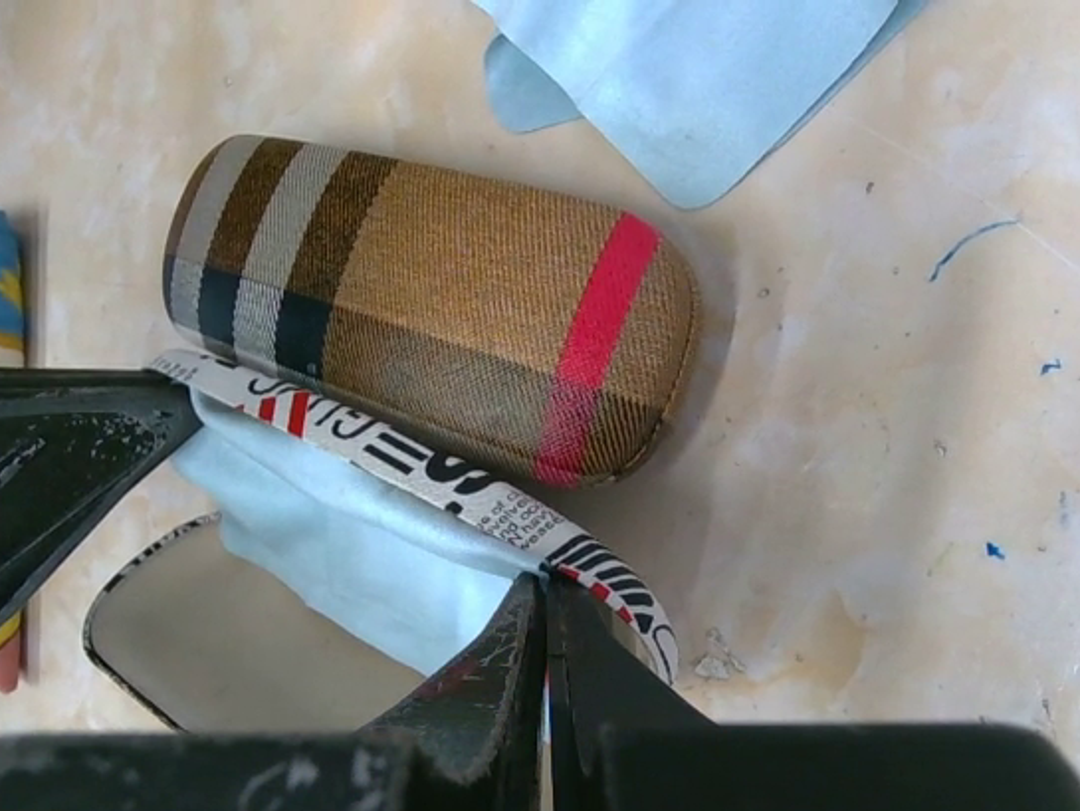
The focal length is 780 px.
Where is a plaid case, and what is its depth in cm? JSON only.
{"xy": [514, 322], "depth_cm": 15.7}
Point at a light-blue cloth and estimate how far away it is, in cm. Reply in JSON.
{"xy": [694, 84], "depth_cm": 16.8}
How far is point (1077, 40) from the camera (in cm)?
13.8
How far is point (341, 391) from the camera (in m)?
0.178
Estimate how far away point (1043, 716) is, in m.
0.144
